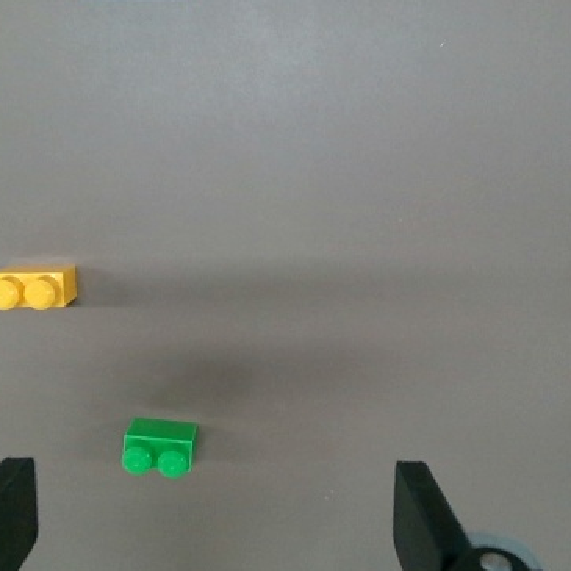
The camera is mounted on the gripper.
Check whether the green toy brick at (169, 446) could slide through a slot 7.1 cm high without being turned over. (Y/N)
Y.
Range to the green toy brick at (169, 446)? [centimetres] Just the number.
54.5
